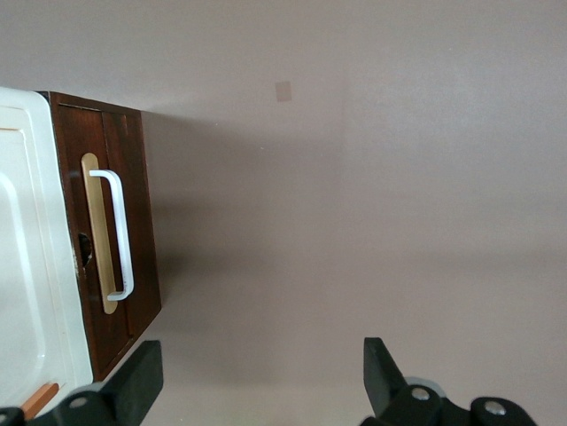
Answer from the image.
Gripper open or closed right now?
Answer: Open, fingers well apart.
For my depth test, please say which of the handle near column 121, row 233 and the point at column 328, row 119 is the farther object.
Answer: The point at column 328, row 119
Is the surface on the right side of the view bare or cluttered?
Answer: It's bare apart from a small faint square mark.
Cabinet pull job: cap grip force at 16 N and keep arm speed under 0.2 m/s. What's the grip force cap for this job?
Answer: 16 N
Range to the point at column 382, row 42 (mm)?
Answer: Roughly 501 mm
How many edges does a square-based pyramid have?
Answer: A square-based pyramid has eight edges.
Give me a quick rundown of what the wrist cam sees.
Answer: A dark brown wooden piece with a white handle on a light wood strip sits at the left, next to a white panel. The rest is a plain greyish-beige surface with a soft shadow on it. Black gripper fingers show at the bottom edge.
